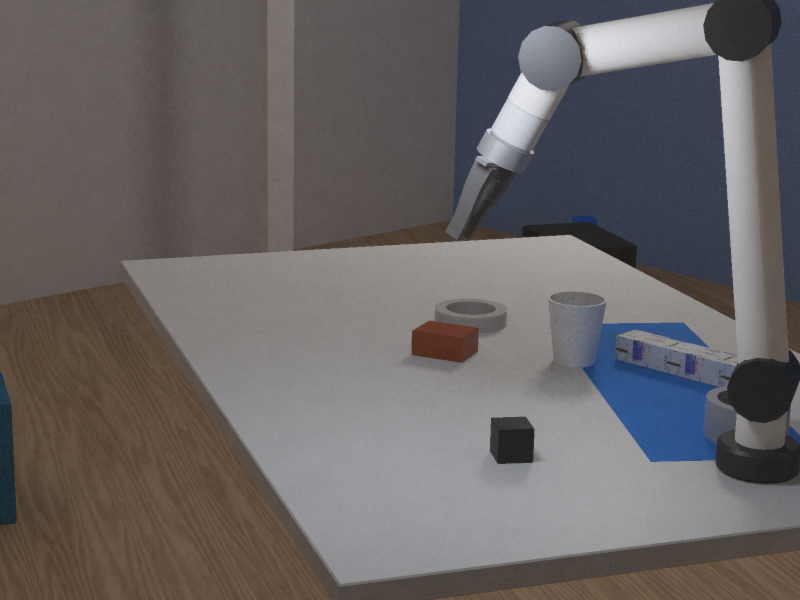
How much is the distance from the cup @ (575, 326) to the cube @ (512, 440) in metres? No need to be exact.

0.4

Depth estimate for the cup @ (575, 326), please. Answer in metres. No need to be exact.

2.2

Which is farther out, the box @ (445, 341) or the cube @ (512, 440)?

box

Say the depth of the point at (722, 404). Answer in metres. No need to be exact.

1.9

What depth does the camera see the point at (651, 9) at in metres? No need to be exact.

5.7

